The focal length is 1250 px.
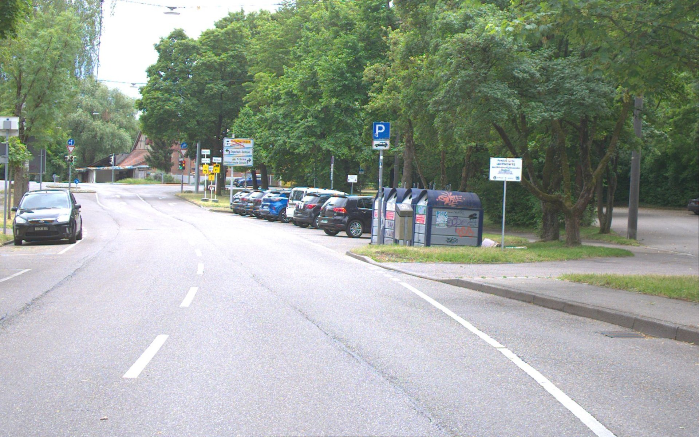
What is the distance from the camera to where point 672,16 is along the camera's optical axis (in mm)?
17905

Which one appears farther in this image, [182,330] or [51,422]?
[182,330]

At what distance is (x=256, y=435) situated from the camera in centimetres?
797

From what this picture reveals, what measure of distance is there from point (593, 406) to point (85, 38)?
165ft

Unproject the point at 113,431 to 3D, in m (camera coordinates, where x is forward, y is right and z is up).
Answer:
(8.06, -1.51, -1.39)

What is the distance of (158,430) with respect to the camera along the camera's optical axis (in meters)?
8.01

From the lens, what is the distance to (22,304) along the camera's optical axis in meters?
16.6

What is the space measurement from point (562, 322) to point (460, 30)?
15.9m

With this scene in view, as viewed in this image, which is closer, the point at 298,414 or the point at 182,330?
the point at 298,414

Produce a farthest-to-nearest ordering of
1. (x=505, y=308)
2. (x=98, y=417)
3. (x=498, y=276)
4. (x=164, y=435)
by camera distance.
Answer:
(x=498, y=276), (x=505, y=308), (x=98, y=417), (x=164, y=435)

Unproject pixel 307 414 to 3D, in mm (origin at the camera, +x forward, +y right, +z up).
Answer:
(8695, -273, -1390)

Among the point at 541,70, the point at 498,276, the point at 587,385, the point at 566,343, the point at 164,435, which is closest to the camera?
the point at 164,435

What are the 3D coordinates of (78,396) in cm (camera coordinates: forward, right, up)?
(935, -201, -136)

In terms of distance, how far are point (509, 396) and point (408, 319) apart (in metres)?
5.50

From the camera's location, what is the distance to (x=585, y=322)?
14.9m

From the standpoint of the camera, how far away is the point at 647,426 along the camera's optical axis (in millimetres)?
8353

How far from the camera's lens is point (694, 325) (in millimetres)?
13297

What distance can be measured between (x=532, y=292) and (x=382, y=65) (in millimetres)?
37261

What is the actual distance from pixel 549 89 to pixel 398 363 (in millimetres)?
19056

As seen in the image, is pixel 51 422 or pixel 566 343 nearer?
pixel 51 422

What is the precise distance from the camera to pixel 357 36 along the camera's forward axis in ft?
175

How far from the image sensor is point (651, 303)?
52.6 ft

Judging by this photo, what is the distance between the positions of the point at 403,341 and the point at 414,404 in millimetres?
3701
